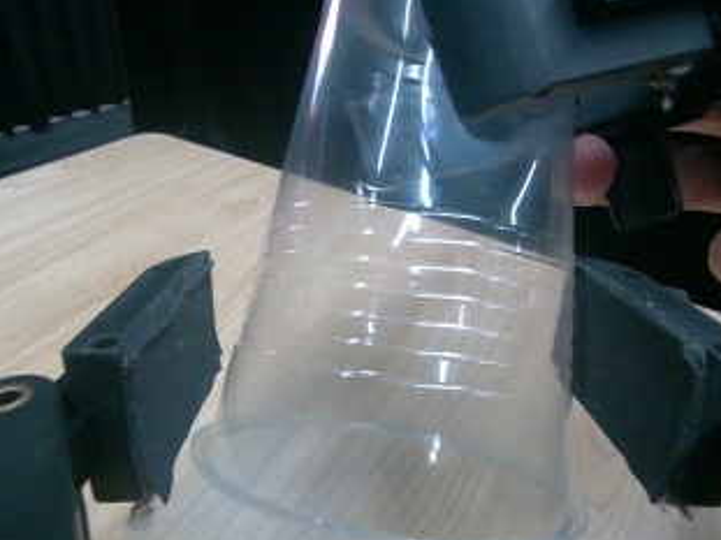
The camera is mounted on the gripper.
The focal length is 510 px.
Depth reading at the spot at pixel (128, 15)?
[1] 1261 mm [2] 338 mm [3] 653 mm [4] 175 mm
Answer: 1
The spot at pixel (615, 293): more than 100 mm from the lens or not?
[1] Yes [2] No
Answer: 2
How far into the scene is the spot at pixel (629, 360), counting from the camera?
[1] 252 mm [2] 144 mm [3] 47 mm [4] 82 mm
Answer: 4
Please compare the spot at pixel (3, 311) and the spot at pixel (107, 520) and say which is nearer to the camera.
[1] the spot at pixel (107, 520) [2] the spot at pixel (3, 311)
Answer: 1
Find the real distance, not the image one, between the spot at pixel (107, 520) and the spot at pixel (657, 344).
[1] 601 mm [2] 415 mm [3] 197 mm [4] 286 mm
Answer: 3
how far apart the spot at pixel (3, 311) and the spot at pixel (128, 15)
[1] 1258 mm [2] 2500 mm
Answer: 1
